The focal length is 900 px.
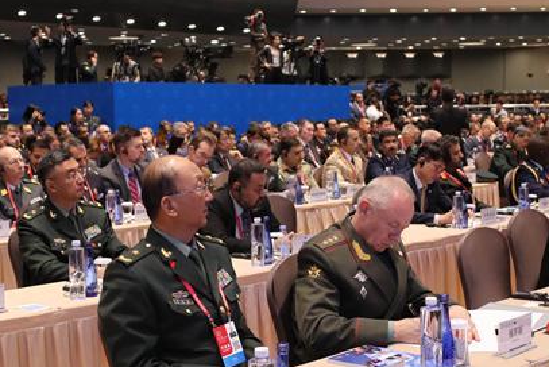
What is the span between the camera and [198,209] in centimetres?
277

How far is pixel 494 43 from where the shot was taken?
30.7m

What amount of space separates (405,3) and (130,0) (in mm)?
9289

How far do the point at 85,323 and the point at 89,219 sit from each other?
1.12m

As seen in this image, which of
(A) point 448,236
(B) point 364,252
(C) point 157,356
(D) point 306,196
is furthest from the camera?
(D) point 306,196

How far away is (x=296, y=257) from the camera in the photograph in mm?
3262

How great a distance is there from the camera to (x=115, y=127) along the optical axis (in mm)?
13135

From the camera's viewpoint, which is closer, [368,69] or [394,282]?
[394,282]

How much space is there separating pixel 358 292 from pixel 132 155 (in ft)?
15.0

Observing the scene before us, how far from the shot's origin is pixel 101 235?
4.77m

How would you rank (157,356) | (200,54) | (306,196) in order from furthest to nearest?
(200,54)
(306,196)
(157,356)

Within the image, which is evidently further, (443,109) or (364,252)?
(443,109)

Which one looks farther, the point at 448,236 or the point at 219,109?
the point at 219,109

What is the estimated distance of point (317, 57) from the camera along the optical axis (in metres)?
18.0

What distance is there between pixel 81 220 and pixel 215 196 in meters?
1.20

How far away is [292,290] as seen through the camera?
3.26 metres

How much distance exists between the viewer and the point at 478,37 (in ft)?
92.4

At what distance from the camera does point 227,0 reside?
21.6 m

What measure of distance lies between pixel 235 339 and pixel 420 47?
30071 millimetres

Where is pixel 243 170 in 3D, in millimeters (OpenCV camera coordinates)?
(-181, -73, 5215)

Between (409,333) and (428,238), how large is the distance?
2906mm

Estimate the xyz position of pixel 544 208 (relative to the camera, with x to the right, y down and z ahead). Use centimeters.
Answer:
(203, 19, 682)

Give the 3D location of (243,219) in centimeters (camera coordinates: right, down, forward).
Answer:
(-19, 22, 554)
